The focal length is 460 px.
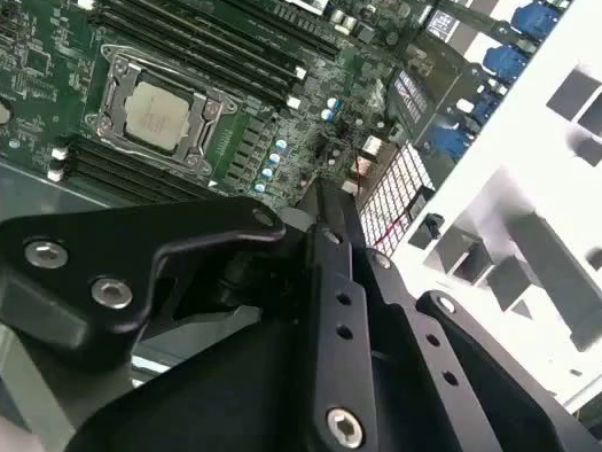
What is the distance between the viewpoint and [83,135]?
351 mm

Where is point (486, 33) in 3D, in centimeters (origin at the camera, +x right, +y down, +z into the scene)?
(8.5, -8.8, 20.9)

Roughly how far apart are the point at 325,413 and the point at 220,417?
15 millimetres

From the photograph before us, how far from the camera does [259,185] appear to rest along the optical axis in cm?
36.1

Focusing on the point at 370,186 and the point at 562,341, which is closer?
the point at 370,186

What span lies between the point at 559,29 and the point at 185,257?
0.158m

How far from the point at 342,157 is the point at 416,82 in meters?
0.098

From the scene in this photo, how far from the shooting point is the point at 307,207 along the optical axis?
15.7cm

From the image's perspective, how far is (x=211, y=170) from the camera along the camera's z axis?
36.3 centimetres

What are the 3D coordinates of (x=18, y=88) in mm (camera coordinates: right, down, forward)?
(-210, -102, 333)

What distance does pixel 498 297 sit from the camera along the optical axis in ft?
1.357

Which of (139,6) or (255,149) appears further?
(255,149)

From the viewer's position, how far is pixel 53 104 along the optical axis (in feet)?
1.111

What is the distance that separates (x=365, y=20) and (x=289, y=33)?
5.1 cm

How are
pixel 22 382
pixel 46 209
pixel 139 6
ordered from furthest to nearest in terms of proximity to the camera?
pixel 46 209
pixel 139 6
pixel 22 382

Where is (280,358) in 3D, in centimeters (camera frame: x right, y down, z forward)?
(-0.4, 2.5, 8.4)

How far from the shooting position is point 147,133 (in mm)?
341

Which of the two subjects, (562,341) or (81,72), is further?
(562,341)

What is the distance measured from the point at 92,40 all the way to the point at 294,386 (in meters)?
0.320

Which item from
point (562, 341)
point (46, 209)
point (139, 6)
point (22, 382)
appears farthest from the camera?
point (562, 341)

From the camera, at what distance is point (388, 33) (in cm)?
30.8

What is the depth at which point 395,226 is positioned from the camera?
0.855ft

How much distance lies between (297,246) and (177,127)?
0.246 metres
